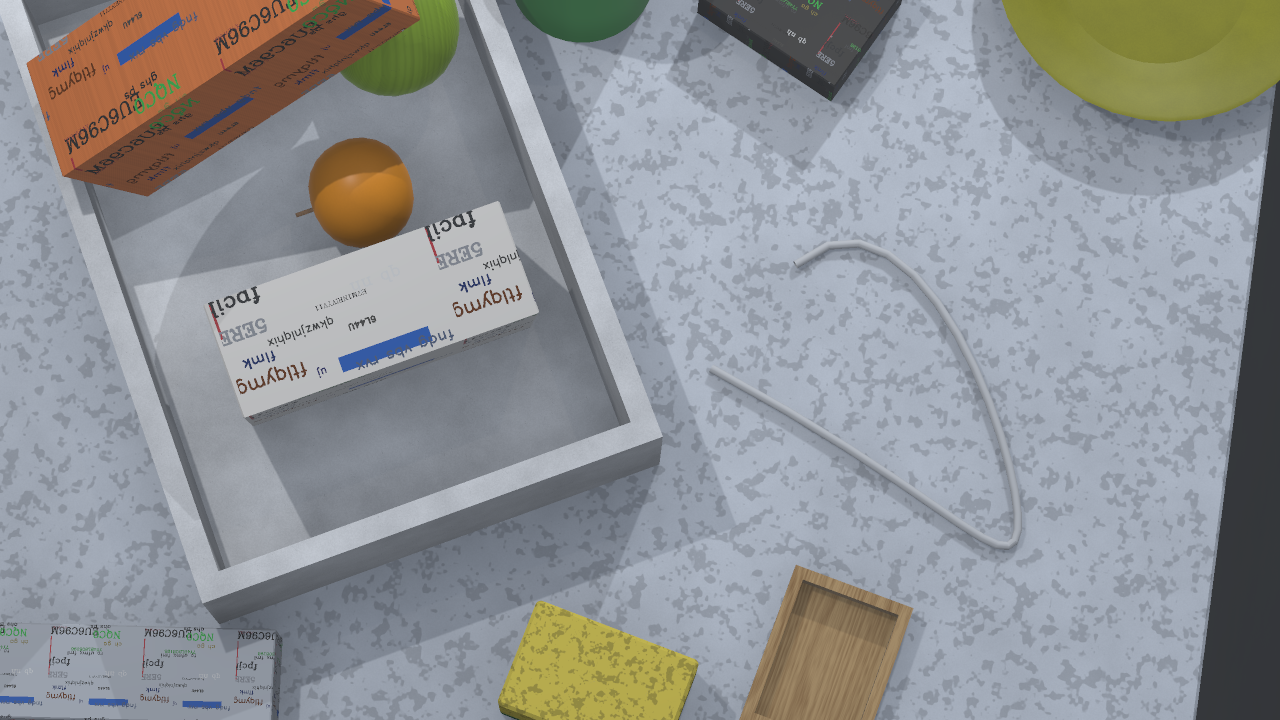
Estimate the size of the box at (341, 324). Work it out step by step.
Physical size ≈ 16.6 cm
Edge pixels: (225, 366), (520, 261)
Size in the image = sqrt((520 - 225)^2 + (366 - 261)^2) = 313 px
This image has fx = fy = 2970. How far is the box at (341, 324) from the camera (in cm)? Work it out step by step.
Distance = focal length * physical size / size in the image = 2970 * 16.6 / 313 = 157.5 cm
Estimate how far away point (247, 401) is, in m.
1.568
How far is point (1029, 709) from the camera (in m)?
1.639
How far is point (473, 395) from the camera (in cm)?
167.2
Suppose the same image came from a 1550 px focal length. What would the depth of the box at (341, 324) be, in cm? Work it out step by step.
Distance = focal length * physical size / size in the image = 1550 * 16.6 / 313 = 82.2 cm
